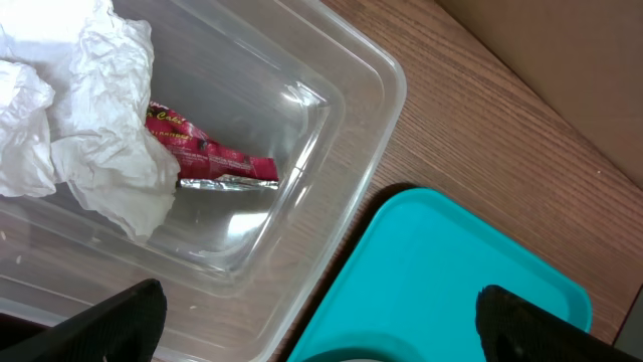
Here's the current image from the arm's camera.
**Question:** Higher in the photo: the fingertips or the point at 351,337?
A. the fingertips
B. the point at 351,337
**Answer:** A

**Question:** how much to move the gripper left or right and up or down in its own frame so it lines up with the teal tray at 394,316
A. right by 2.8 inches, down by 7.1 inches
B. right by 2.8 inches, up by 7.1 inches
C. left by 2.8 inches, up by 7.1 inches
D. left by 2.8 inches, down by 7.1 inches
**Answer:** A

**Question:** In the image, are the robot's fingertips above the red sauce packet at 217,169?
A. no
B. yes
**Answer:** A

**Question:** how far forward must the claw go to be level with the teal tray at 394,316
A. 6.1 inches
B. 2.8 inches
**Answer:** A

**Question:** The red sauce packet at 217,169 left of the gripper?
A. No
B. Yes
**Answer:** B

